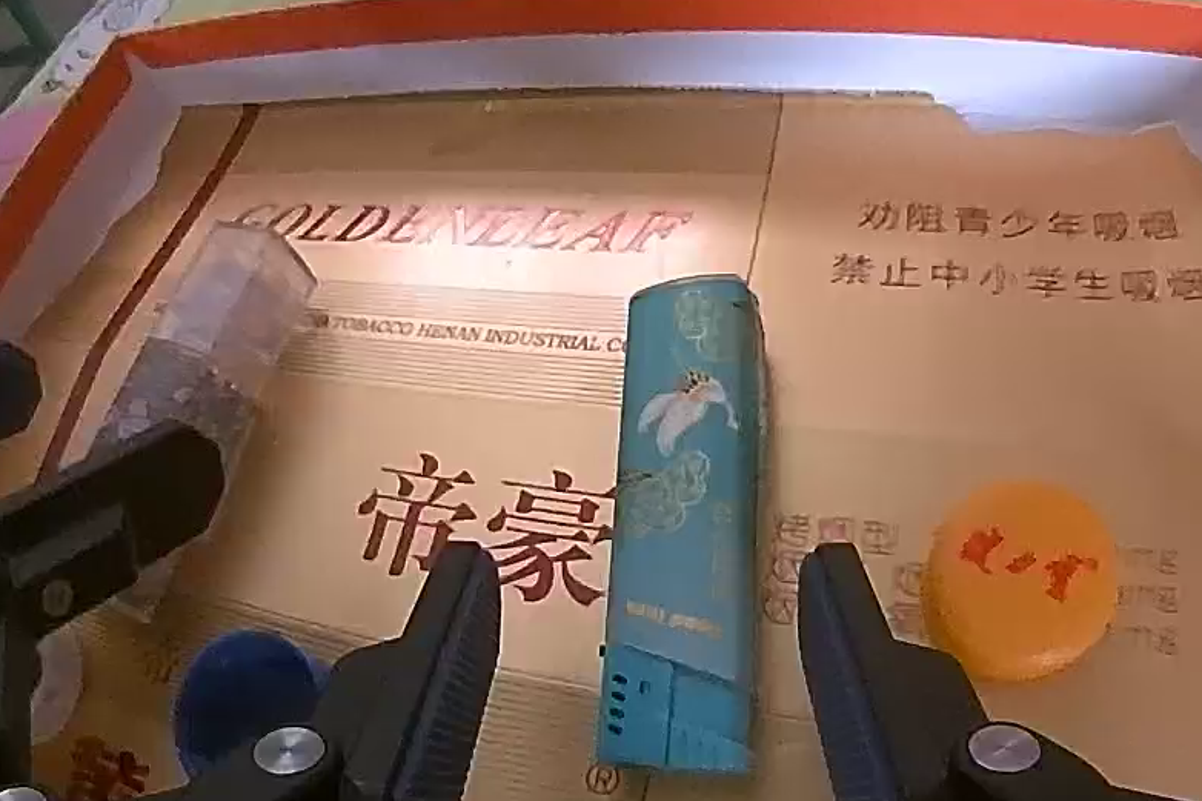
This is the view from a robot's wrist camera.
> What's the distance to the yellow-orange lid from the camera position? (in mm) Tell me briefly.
About 124 mm from the camera.
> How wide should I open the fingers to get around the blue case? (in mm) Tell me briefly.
My estimate is 21 mm.
